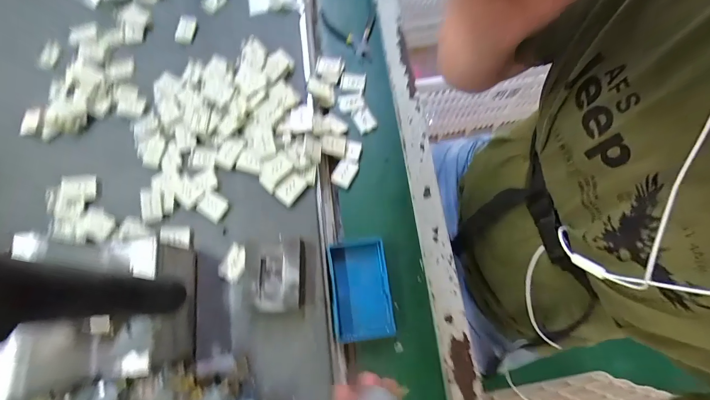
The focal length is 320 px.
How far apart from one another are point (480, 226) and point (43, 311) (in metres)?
0.418

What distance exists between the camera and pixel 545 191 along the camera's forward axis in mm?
366

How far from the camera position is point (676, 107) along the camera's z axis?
0.219 meters

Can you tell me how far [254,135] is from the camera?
425mm

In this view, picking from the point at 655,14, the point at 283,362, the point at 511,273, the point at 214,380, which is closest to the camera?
the point at 655,14

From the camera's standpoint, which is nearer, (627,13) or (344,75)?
(627,13)

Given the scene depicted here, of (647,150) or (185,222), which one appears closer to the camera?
(647,150)

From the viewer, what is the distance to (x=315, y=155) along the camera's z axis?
426 millimetres

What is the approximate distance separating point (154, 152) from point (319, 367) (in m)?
0.359

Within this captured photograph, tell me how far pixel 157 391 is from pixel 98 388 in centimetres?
5.8

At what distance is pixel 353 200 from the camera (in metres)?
0.463

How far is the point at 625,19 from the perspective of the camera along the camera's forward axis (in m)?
0.231

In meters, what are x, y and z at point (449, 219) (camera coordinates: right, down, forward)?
(0.158, 0.032, 0.537)

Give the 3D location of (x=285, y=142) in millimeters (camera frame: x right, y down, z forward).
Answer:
(-93, -76, 427)

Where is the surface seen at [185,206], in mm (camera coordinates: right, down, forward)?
(-217, 8, 410)

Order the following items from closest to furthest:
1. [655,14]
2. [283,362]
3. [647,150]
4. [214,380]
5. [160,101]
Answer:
[655,14] → [647,150] → [214,380] → [283,362] → [160,101]

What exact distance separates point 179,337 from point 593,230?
43.0 centimetres

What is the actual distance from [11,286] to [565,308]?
0.473 metres

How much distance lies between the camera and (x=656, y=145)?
233 mm

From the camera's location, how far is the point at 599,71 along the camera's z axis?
0.868 ft

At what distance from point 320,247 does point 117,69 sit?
40.6cm

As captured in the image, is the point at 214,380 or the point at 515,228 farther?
the point at 515,228

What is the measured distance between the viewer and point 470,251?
1.530ft
